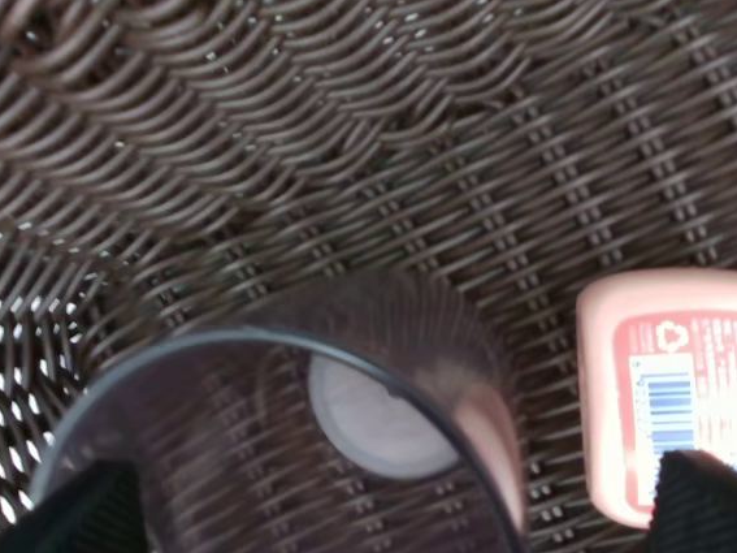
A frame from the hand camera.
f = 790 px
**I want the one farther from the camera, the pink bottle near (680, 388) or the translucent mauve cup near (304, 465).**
translucent mauve cup

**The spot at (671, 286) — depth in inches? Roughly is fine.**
6

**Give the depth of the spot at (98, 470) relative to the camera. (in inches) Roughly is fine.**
4

